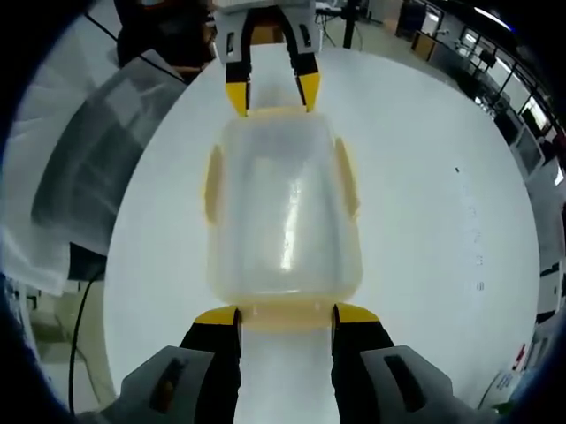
> Which one's nearer, point [419, 251] or point [386, 321]? Tell me briefly.
From the camera's viewpoint, the closer of point [419, 251] and point [386, 321] is point [386, 321].
> what's the gap in depth from point [358, 199] to point [431, 111]
A rough figure will do. Tell me briefly.
Depth-wise, point [431, 111] exceeds point [358, 199] by 78 mm.
> Compute the depth of point [172, 161] in camera coordinates. A rough figure will do. Tell me briefly.
In this image, the depth of point [172, 161] is roughly 248 mm.
